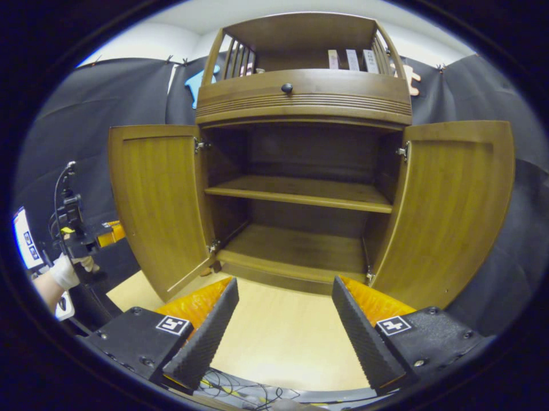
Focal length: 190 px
Seen from the camera, the surface at (254, 145) lies at a depth of 777 mm.
The estimated depth of the surface at (163, 168) from the camera is 384 mm.
Checking the open shoe cabinet at (305, 172) against the surface at (330, 315), the one with less depth is the surface at (330, 315).
The image puts the surface at (147, 185) at a depth of 345 mm.
From the lens, the surface at (354, 276) is about 521 mm away.
Straight-line distance, the surface at (354, 276) to the open shoe cabinet at (305, 172): 502 mm.
The range from the camera to the surface at (152, 98) is 638 mm.
The camera is separated from the surface at (355, 117) by 320 mm.
